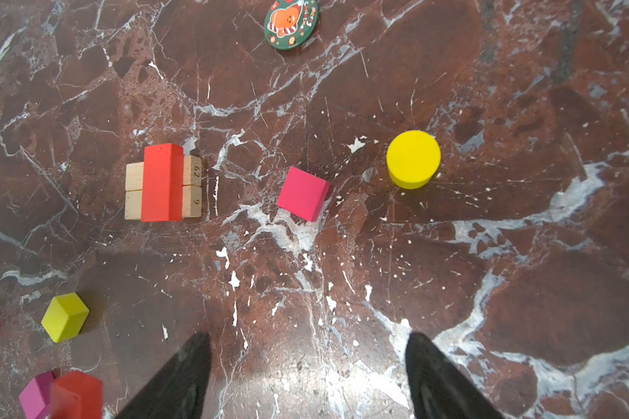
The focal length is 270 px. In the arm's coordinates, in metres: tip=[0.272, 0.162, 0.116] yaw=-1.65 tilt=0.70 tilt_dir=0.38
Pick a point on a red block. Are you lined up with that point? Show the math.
Red block: pixel (305, 189)
Where the gripper would land if lowered straight down: (354, 287)
Error right in the picture ≈ -0.031 m
Error up in the picture ≈ 0.066 m
Picture right, in the arm's axes = (cos(yaw), sin(yaw)) = (cos(-1.65), sin(-1.65)) = (-0.079, -0.997)
Picture up, in the arm's axes = (-sin(yaw), cos(yaw)) = (0.997, -0.079)
Move = error right × picture right + error up × picture up = -0.031 × (-0.079, -0.997) + 0.066 × (0.997, -0.079) = (0.068, 0.026) m
Target = tip + move = (0.272, 0.162) + (0.068, 0.026) = (0.340, 0.188) m
Distance to move = √(0.068² + 0.026²) = 0.073 m
Lined up (within 0.02 m)? 0.073 ≥ 0.02, so no
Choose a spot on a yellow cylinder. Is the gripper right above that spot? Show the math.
Yellow cylinder: pixel (415, 150)
Where the gripper would land if lowered straight down: (354, 287)
Error right in the picture ≈ 0.045 m
Error up in the picture ≈ 0.081 m
Picture right, in the arm's axes = (cos(yaw), sin(yaw)) = (cos(-1.65), sin(-1.65)) = (-0.079, -0.997)
Picture up, in the arm's axes = (-sin(yaw), cos(yaw)) = (0.997, -0.079)
Move = error right × picture right + error up × picture up = 0.045 × (-0.079, -0.997) + 0.081 × (0.997, -0.079) = (0.077, -0.051) m
Target = tip + move = (0.272, 0.162) + (0.077, -0.051) = (0.349, 0.111) m
Distance to move = √(0.077² + (-0.051)²) = 0.092 m
Lined up (within 0.02 m)? 0.092 ≥ 0.02, so no
